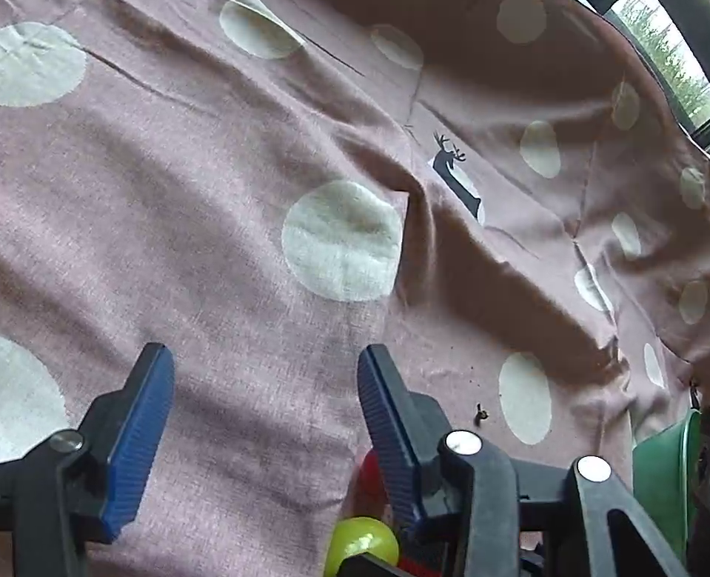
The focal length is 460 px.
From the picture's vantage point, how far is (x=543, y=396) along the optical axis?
0.32 m

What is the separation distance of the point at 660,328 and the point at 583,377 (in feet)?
1.11

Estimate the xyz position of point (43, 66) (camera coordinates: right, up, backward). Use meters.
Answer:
(-0.156, 0.113, -0.171)

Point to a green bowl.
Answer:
(660, 485)

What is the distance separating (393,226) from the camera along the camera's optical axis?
23.6cm

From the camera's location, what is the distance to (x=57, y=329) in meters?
0.14

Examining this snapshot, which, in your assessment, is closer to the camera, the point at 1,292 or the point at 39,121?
the point at 1,292

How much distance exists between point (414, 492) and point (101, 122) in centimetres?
20.6

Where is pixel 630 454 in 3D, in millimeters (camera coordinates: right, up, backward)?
(234, -140, -310)

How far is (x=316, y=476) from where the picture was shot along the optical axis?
0.15 meters

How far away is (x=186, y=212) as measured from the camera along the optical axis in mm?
192

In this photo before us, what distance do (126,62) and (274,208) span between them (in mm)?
121

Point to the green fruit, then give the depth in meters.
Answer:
(361,553), 0.137 meters

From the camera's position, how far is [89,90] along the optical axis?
185mm

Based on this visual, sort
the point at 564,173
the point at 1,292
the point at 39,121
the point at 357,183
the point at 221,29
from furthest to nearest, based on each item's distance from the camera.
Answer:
the point at 564,173 > the point at 221,29 > the point at 357,183 > the point at 39,121 > the point at 1,292

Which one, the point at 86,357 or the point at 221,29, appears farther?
the point at 221,29

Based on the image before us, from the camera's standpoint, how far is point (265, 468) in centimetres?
15.3

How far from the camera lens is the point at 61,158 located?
0.17 meters

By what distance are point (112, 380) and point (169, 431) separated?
28 millimetres
